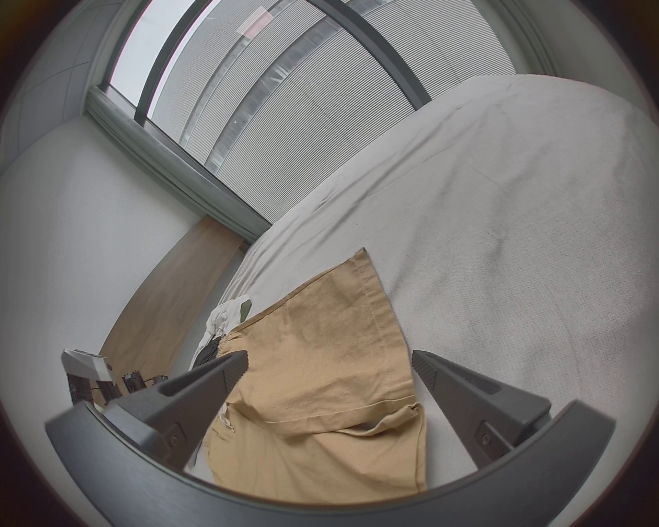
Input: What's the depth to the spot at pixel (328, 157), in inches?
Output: 41.5in
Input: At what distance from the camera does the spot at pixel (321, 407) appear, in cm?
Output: 14.2cm
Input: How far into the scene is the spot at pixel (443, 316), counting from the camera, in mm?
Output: 143mm
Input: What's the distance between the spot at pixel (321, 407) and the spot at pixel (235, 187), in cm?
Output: 152.4cm
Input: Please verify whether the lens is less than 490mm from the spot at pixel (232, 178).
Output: no
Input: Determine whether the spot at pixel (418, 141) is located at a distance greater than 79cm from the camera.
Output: no
